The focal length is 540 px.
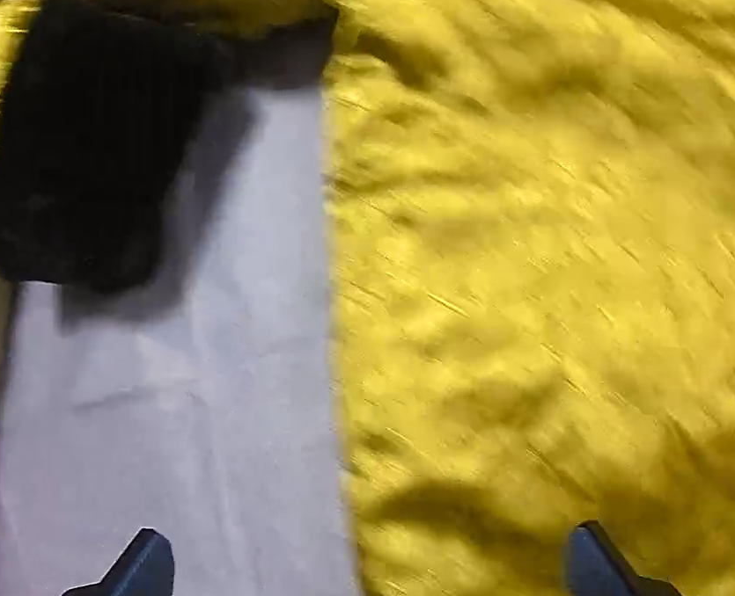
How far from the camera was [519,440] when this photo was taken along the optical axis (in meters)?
0.17

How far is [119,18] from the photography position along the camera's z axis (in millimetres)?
237

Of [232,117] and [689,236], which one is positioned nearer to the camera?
[689,236]

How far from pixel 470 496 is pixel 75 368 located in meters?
0.26

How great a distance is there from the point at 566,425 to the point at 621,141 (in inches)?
4.45

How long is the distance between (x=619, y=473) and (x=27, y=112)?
299 mm

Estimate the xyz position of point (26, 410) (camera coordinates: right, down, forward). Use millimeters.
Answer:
(-230, 67, 307)

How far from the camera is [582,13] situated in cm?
20.3

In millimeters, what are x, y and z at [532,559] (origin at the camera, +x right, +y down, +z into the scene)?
(56, 86, 161)

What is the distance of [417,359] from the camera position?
0.19 meters

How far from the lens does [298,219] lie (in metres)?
0.28

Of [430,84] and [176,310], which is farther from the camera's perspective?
[176,310]

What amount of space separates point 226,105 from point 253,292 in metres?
0.13

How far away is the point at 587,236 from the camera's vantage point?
184 millimetres

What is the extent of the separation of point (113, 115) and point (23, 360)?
19.1cm

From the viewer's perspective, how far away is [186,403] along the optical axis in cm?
27.0

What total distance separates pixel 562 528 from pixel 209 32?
288 millimetres

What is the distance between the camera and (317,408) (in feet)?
0.82

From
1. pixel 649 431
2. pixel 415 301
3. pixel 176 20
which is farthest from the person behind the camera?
pixel 176 20

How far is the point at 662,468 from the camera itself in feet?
0.49

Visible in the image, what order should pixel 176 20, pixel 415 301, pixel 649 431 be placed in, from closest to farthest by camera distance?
pixel 649 431, pixel 415 301, pixel 176 20

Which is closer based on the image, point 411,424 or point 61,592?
point 411,424

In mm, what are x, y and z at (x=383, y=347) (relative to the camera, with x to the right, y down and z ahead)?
(6, 18, 197)
